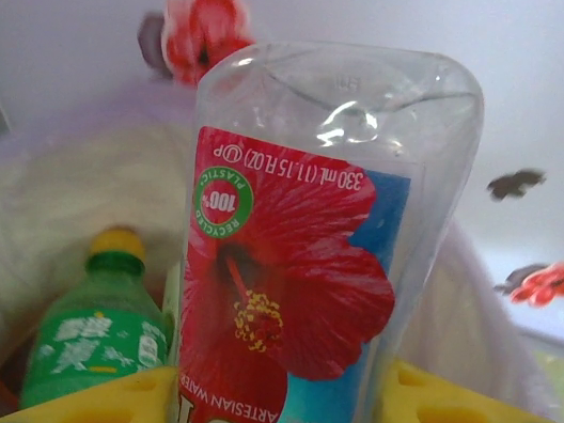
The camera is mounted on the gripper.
Looking down the gripper's axis, the fingertips are behind the green plastic bottle at <100, 339> by 6.4 cm.
Compared with the jaws, the green plastic bottle at <100, 339> is off to the left.
